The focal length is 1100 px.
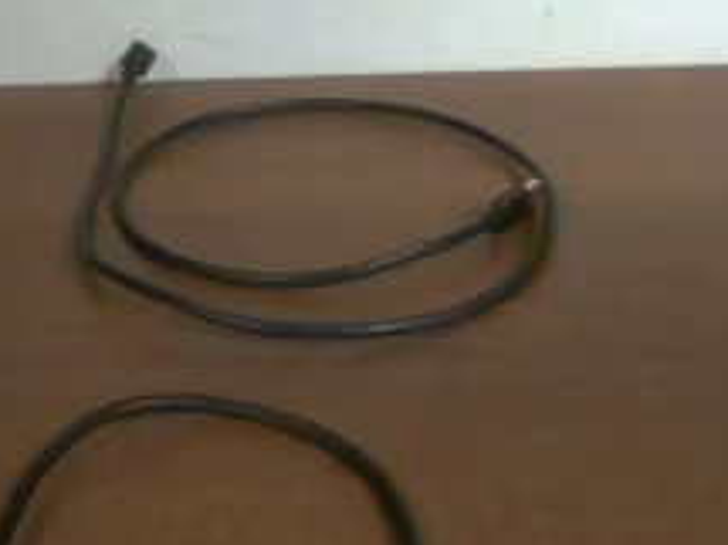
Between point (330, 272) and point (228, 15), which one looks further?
point (228, 15)

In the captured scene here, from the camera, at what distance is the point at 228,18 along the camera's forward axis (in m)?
0.60

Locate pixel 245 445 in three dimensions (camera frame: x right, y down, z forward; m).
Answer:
(-0.039, 0.057, 0.364)

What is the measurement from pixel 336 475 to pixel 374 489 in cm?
1.4

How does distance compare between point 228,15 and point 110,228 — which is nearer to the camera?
point 110,228

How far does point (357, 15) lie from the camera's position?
0.60 metres

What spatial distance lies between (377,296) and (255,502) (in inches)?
4.73

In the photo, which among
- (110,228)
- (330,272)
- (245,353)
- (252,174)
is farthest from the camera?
(252,174)

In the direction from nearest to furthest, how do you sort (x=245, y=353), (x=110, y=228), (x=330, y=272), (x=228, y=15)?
(x=245, y=353)
(x=330, y=272)
(x=110, y=228)
(x=228, y=15)

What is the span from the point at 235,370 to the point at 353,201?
13.0 centimetres

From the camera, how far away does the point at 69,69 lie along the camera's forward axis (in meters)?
0.61

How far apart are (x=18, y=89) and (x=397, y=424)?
347 mm

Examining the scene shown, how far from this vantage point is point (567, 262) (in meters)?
0.46

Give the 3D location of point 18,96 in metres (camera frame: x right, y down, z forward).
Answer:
(-0.193, -0.098, 0.602)

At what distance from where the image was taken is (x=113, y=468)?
354 mm

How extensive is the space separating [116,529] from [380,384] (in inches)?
4.18

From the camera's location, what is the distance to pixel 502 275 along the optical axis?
44.9 cm

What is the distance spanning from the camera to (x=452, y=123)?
562 mm

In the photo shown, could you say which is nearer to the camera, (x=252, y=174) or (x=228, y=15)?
(x=252, y=174)

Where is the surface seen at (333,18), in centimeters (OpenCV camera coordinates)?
(-1.7, -14.1, 60.4)

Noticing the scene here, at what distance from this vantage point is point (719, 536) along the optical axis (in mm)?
331

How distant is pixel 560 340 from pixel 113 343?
16.6 cm

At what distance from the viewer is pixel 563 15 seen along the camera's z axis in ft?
2.00
